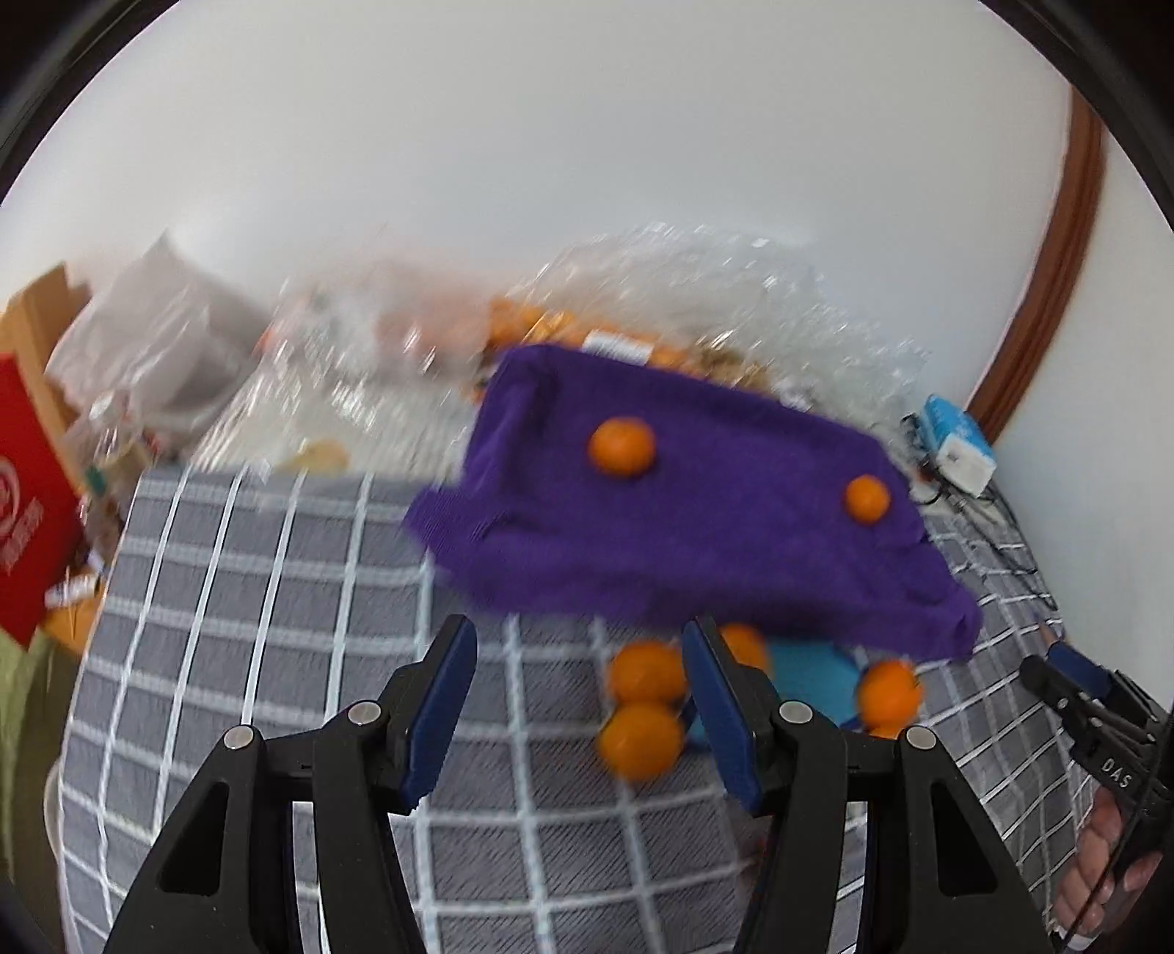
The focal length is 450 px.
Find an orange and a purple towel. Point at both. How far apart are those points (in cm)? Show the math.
Orange: at (621, 448), depth ≈ 27.6 cm
Purple towel: at (735, 525), depth ≈ 28.4 cm
Difference across the image ≈ 9.0 cm
Depth difference = 28.4 - 27.6 = 0.8 cm
Total distance = √(difference across the image² + depth difference²) = √(9.0² + 0.8²) = 9.0 cm
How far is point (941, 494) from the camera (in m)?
0.397
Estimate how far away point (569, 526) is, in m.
0.252
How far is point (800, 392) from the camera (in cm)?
37.9
